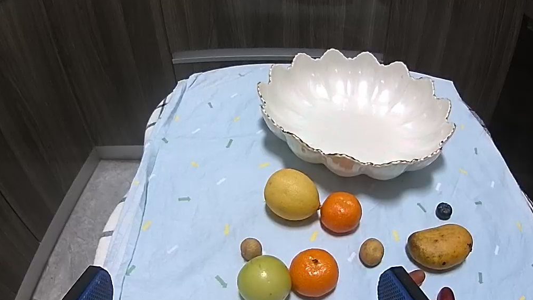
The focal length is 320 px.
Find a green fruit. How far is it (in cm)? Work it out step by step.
Position in the image: (264, 282)
Edges: (238, 289), (289, 277)
Size in pixels = sqrt((289 - 238)^2 + (289 - 277)^2) = 52 px
True size ≈ 4.7 cm
Distance from the camera = focal length * true size / size in pixels = 320 * 4.7 / 52 = 28.9 cm
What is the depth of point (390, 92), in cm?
49.3
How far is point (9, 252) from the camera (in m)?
0.686
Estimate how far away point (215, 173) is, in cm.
41.8
